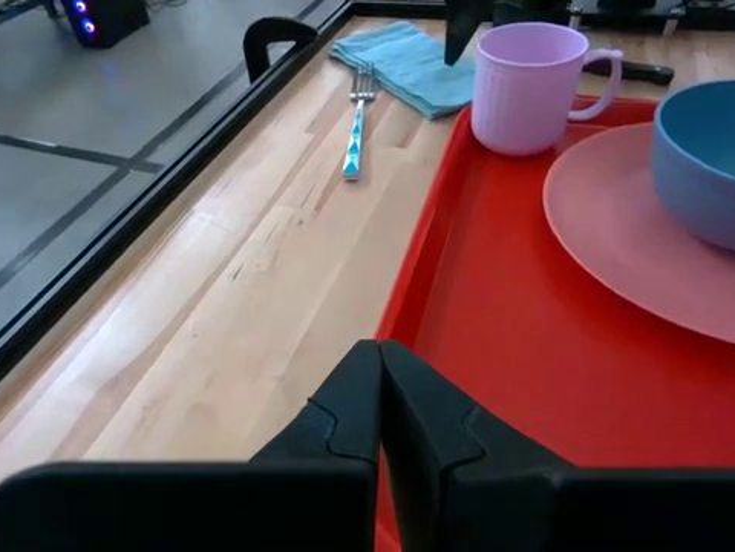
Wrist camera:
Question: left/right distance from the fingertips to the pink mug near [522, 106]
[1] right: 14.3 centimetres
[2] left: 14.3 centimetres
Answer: [1] right: 14.3 centimetres

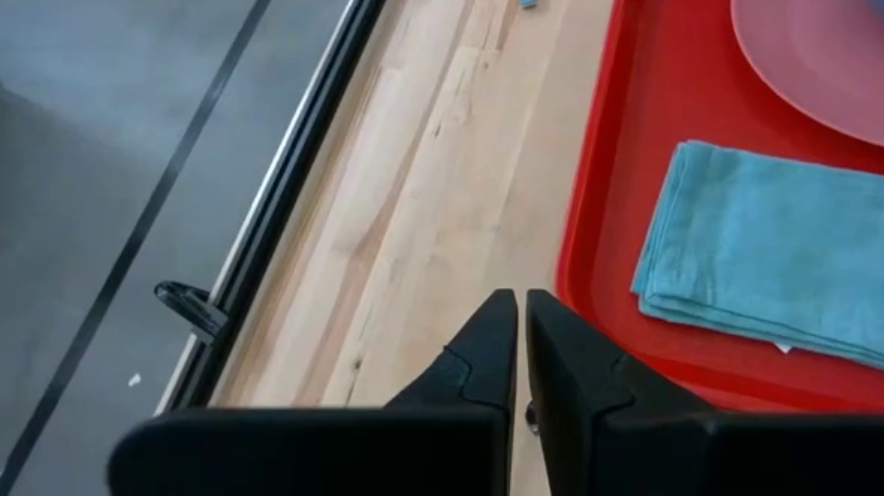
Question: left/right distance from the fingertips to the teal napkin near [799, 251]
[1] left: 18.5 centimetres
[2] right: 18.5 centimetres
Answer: [2] right: 18.5 centimetres

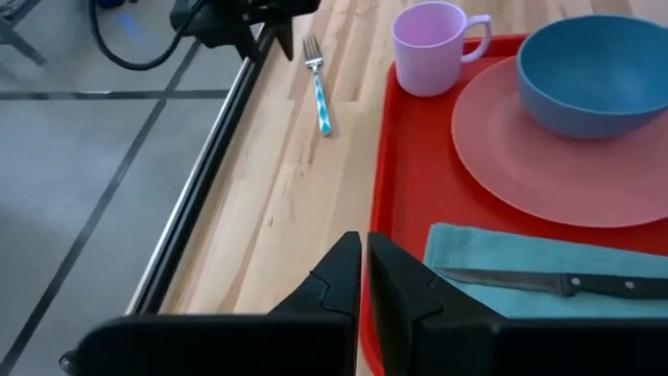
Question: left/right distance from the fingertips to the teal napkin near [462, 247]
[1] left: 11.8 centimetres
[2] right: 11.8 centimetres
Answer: [2] right: 11.8 centimetres

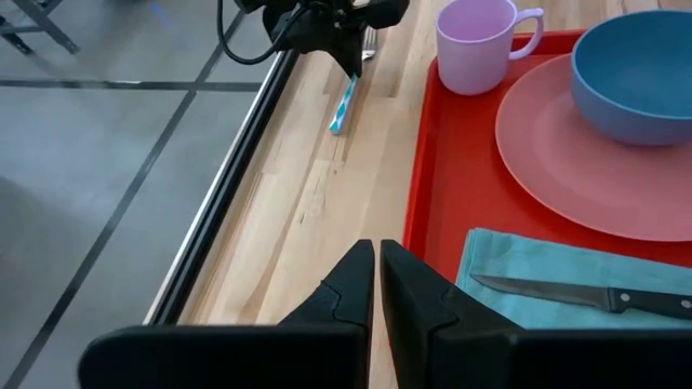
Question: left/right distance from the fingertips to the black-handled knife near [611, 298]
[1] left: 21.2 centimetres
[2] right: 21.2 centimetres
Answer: [2] right: 21.2 centimetres

